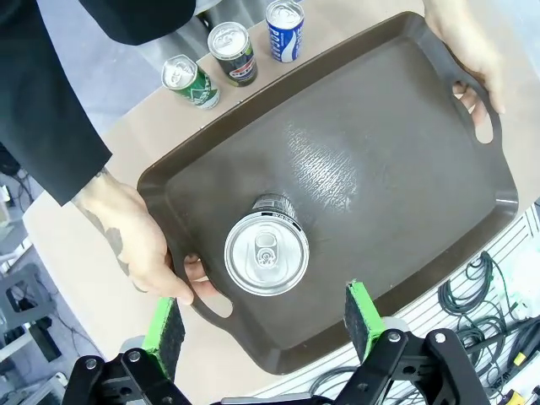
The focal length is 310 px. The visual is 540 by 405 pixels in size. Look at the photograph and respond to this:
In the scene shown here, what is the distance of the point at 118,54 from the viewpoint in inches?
53.12

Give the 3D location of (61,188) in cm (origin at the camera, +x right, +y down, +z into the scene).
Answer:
(-19.9, -1.7, 24.8)

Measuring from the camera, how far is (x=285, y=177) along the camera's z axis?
34.1 centimetres

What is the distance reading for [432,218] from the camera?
340 mm

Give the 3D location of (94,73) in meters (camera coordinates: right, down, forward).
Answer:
(-0.939, -0.718, 1.365)

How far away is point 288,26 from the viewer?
0.359 metres

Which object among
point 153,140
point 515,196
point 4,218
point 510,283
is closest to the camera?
point 515,196

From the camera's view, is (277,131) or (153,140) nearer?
(277,131)

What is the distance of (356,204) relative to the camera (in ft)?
1.123

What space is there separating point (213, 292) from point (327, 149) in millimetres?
207

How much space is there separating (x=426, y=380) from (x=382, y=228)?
270mm

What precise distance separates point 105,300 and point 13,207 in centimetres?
157.2

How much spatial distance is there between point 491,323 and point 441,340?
2.797ft

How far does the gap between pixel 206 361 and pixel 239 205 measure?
38.3 cm

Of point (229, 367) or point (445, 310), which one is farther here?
point (445, 310)

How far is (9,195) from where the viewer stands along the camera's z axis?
142.1cm

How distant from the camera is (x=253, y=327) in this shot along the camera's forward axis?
1.173ft

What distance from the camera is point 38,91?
0.672 feet

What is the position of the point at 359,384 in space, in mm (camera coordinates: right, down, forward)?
(28, 54, 79)

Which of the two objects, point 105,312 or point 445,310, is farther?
point 445,310

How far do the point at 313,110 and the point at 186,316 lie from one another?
17.09 inches

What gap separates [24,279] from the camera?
1458 millimetres

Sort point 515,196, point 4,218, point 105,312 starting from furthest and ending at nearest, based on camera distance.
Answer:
point 4,218 → point 105,312 → point 515,196
